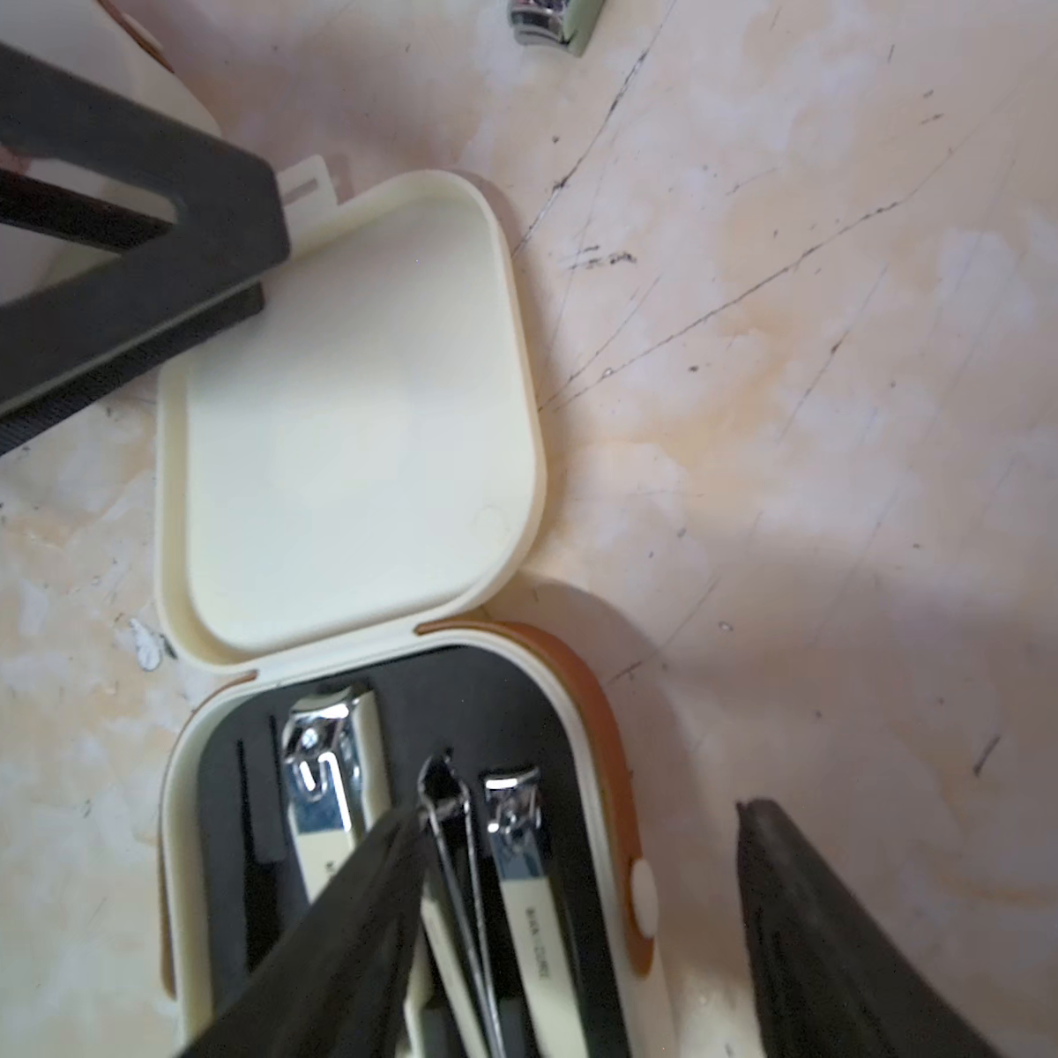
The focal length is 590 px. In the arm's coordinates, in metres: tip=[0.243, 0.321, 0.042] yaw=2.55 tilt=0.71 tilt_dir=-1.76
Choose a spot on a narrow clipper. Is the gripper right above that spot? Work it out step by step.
Narrow clipper: pixel (523, 843)
Spot straight below the gripper: (606, 821)
Error right in the picture ≈ -0.017 m
Error up in the picture ≈ -0.005 m
Picture right, in the arm's axes = (cos(yaw), sin(yaw)) = (cos(2.55), sin(2.55)) = (-0.830, 0.558)
Picture up, in the arm's axes = (-sin(yaw), cos(yaw)) = (-0.558, -0.830)
Move = error right × picture right + error up × picture up = -0.017 × (-0.830, 0.558) + (-0.005) × (-0.558, -0.830) = (0.017, -0.005) m
New position = tip + move = (0.243, 0.321) + (0.017, -0.005) = (0.260, 0.316) m
Distance to move = √(0.017² + (-0.005)²) = 0.018 m
Lined up (within 0.02 m)? 0.018 < 0.02, so yes
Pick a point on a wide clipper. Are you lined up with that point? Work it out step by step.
Wide clipper: pixel (330, 778)
Spot straight below the gripper: (606, 821)
Error right in the picture ≈ -0.062 m
Error up in the picture ≈ 0.004 m
Picture right, in the arm's axes = (cos(yaw), sin(yaw)) = (cos(2.55), sin(2.55)) = (-0.830, 0.558)
Picture up, in the arm's axes = (-sin(yaw), cos(yaw)) = (-0.558, -0.830)
Move = error right × picture right + error up × picture up = -0.062 × (-0.830, 0.558) + 0.004 × (-0.558, -0.830) = (0.049, -0.038) m
New position = tip + move = (0.243, 0.321) + (0.049, -0.038) = (0.292, 0.283) m
Distance to move = √(0.049² + (-0.038)²) = 0.062 m
Lined up (within 0.02 m)? 0.062 ≥ 0.02, so no
